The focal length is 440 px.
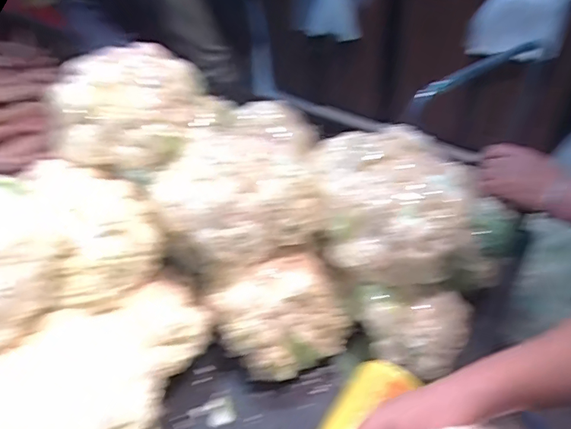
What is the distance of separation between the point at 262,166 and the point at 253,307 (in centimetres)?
18.6

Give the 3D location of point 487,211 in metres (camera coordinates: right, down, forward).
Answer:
(0.286, -0.004, 0.629)

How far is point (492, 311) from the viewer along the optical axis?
112.1 cm

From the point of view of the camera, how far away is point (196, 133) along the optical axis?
0.609 metres

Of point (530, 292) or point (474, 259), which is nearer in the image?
point (474, 259)

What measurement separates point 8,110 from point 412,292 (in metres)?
1.032

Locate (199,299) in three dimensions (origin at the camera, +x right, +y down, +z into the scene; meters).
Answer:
(-0.126, 0.124, 0.651)

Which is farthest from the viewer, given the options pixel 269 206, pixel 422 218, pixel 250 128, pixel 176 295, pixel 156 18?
pixel 156 18

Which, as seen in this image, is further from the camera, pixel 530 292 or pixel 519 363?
pixel 530 292

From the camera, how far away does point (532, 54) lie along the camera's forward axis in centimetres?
161.2

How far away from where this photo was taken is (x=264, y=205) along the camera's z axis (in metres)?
0.572

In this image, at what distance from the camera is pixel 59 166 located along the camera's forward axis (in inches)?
25.16

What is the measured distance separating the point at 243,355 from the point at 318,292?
13.3cm

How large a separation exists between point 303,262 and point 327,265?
0.120 ft

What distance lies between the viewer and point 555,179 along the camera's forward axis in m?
0.615

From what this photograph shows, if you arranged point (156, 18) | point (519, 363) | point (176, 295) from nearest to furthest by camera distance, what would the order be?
1. point (519, 363)
2. point (176, 295)
3. point (156, 18)

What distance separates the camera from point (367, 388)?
551mm

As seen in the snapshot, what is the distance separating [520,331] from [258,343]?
0.812 metres

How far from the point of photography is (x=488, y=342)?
1103mm

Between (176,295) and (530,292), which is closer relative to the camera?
(176,295)

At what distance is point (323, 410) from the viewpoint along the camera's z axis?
24.32 inches

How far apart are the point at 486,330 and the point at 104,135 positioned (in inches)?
38.70

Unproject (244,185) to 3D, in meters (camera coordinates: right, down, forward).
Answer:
(-0.053, -0.037, 0.569)
